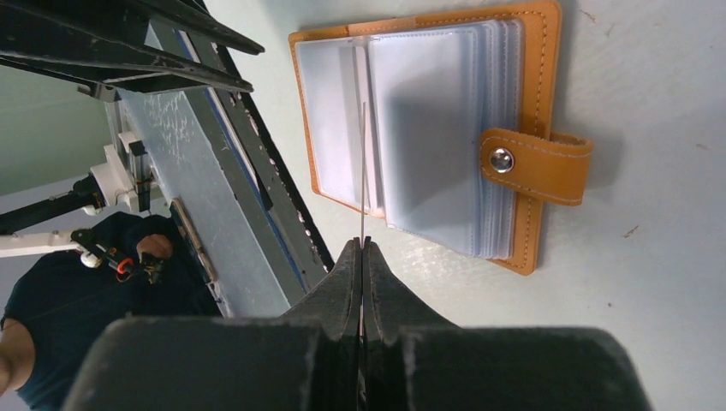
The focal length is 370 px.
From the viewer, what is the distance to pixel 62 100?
1.385 meters

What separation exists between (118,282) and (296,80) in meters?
1.016

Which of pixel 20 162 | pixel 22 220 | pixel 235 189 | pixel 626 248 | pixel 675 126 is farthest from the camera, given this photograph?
pixel 20 162

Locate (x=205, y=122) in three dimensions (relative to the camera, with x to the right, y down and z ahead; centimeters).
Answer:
(-17.0, -8.8, 39.1)

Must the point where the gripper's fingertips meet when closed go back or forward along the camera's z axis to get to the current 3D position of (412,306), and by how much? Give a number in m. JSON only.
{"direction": "back", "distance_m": 0.067}

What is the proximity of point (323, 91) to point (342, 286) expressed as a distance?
0.139m

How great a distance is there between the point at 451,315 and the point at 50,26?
233 millimetres

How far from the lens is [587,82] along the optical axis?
11.6 centimetres

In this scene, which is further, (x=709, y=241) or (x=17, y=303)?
(x=17, y=303)

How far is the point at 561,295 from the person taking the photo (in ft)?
0.496

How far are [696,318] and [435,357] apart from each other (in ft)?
0.439

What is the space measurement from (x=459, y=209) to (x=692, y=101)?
3.20 inches

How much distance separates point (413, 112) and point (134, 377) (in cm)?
14.3

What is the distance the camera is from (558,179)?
0.121m

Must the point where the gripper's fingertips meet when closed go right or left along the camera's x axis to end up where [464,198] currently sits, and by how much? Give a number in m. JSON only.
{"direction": "right", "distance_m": 0.042}

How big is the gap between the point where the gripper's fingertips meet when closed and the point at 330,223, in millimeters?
129

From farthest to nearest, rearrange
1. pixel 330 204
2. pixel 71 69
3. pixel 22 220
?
pixel 22 220 > pixel 330 204 > pixel 71 69

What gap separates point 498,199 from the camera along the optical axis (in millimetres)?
146

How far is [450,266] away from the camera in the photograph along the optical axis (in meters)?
0.195

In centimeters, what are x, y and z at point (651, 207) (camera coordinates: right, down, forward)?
(9.0, 0.1, 11.5)

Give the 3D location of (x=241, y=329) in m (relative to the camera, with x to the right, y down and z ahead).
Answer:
(-0.011, 0.011, 0.033)

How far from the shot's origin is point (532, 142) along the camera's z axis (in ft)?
0.401

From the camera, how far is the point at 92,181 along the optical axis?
92.6 centimetres

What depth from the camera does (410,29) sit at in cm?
15.2

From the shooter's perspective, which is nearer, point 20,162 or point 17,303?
point 17,303

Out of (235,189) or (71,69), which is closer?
(71,69)

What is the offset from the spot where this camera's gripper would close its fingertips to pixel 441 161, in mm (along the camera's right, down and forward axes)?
(33, -35, 5)
